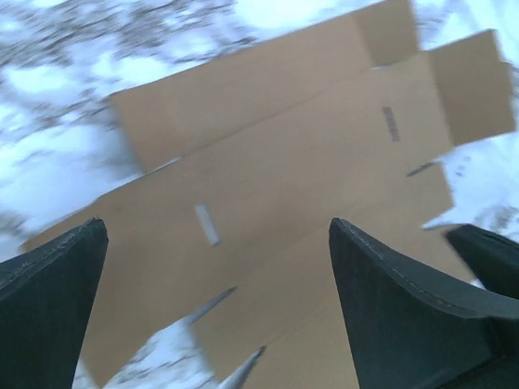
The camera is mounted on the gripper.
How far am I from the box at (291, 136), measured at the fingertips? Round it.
0.15 metres
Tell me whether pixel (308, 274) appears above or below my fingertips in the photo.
below
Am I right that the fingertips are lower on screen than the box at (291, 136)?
yes
